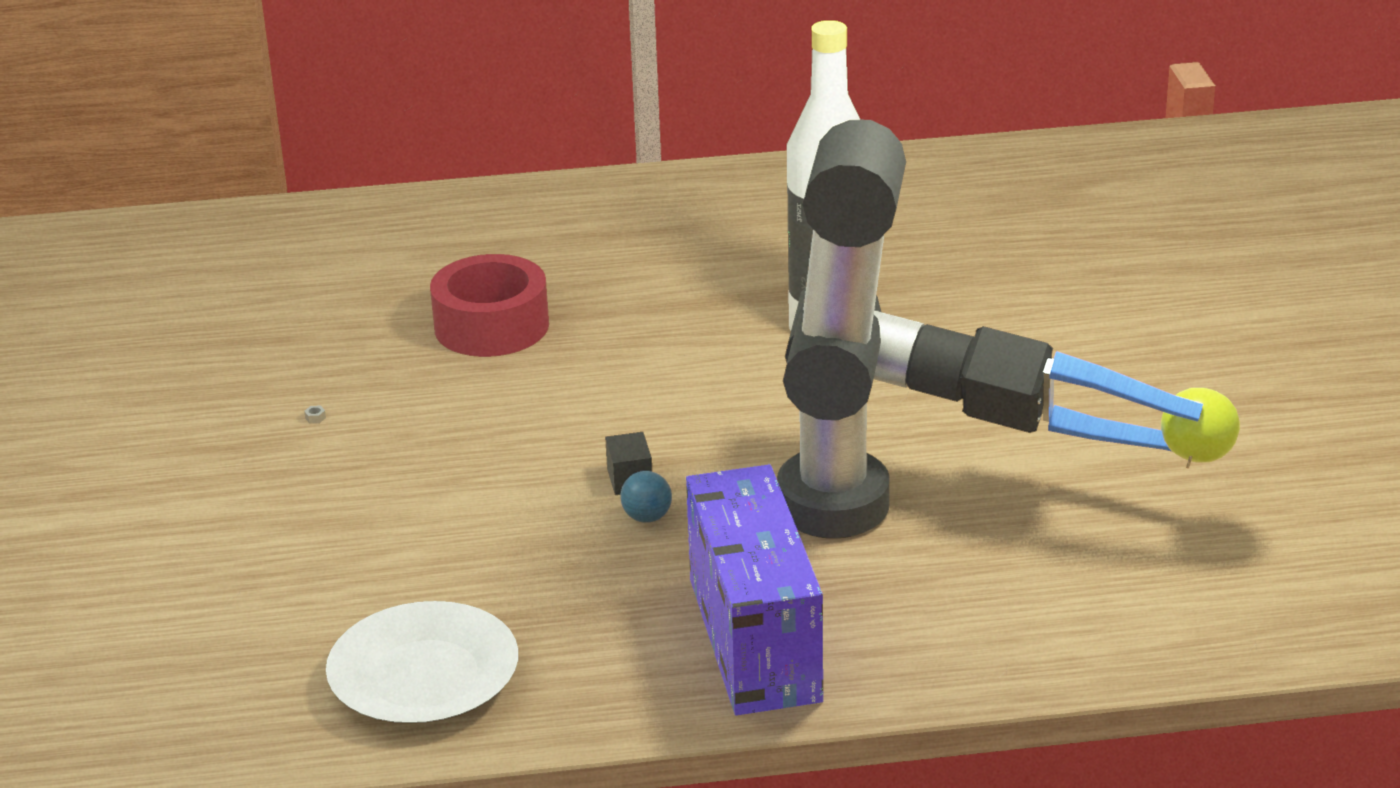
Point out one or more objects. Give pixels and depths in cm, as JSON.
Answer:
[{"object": "nut", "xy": [315, 414], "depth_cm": 220.3}, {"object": "ball", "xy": [646, 496], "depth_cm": 203.7}]

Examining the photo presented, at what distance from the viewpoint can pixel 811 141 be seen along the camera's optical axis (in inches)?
86.27

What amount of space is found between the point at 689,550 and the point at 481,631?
179mm

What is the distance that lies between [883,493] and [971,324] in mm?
331

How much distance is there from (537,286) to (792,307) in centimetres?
23.7

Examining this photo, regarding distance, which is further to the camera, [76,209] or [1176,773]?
[76,209]

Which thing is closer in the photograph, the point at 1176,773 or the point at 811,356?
the point at 811,356

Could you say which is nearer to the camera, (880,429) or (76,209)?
(880,429)

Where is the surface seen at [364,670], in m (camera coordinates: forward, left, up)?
(1.901, 0.256, -0.211)

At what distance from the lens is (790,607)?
1.808 metres

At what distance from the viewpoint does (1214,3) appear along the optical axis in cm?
470.3

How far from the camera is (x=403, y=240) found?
2.484 metres

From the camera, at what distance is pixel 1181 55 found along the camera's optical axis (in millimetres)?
4515

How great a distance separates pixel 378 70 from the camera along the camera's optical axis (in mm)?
4564

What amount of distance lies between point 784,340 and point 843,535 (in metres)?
0.319

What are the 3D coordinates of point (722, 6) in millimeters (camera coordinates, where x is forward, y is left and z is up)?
(4760, -43, 741)

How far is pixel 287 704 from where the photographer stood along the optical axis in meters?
1.880

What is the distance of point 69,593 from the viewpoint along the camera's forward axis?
6.581 ft
